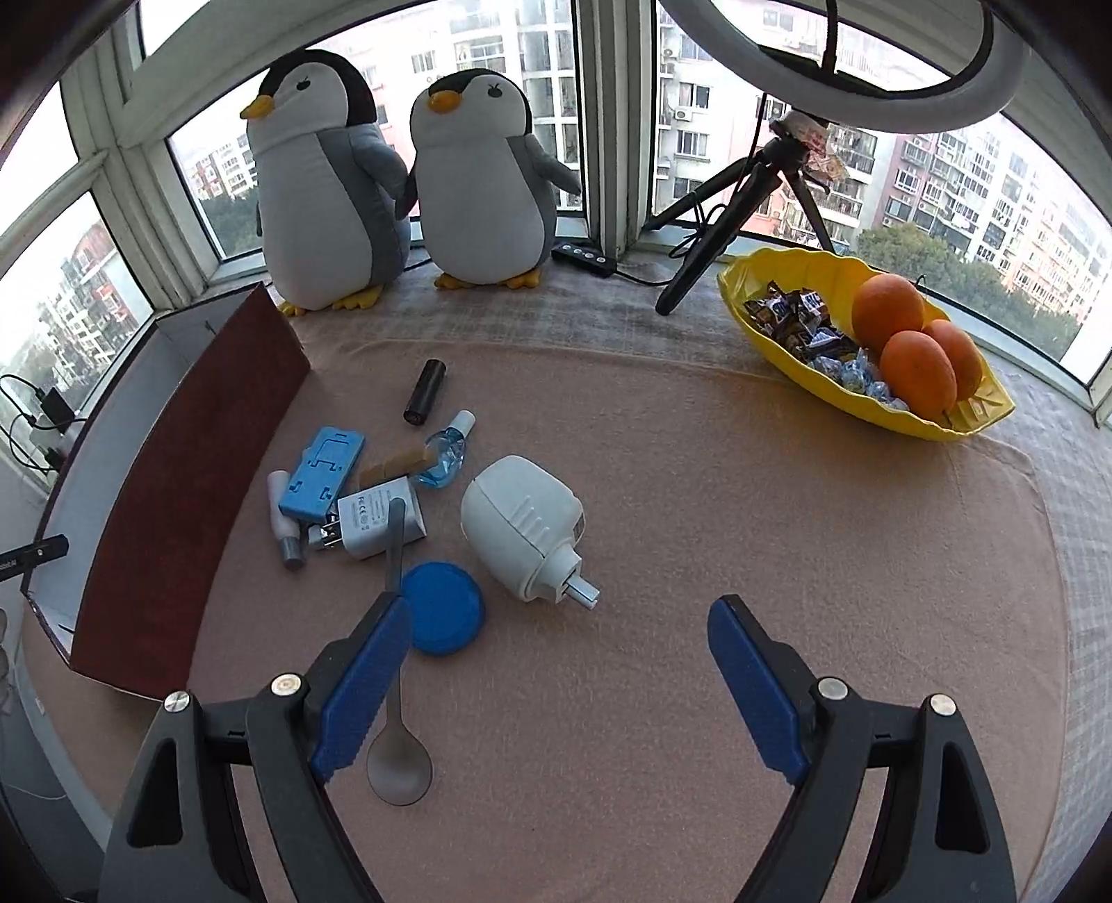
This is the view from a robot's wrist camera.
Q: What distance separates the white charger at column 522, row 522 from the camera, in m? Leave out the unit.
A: 0.187
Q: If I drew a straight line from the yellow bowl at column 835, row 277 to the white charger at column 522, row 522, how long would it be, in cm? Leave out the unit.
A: 37.6
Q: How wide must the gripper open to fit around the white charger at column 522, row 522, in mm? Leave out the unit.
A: 52
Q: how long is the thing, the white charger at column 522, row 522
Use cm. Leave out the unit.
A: 8.1
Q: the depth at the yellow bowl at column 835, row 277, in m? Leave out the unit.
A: 0.314
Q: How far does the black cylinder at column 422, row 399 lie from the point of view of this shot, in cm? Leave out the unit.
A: 28.5
